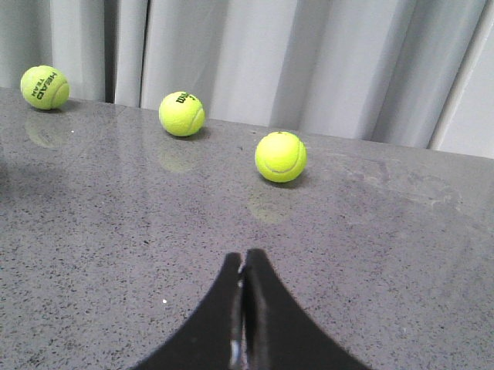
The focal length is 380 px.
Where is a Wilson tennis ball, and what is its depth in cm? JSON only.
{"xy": [45, 89], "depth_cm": 57.0}
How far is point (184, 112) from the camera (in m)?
0.555
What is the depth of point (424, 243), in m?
0.425
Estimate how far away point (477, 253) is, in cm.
42.4
